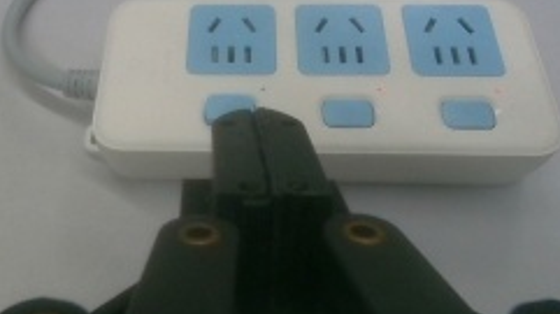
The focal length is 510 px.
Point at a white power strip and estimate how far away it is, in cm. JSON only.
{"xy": [410, 80], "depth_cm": 18.5}
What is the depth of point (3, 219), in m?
0.197
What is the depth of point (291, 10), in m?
0.203
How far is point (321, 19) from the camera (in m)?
0.200
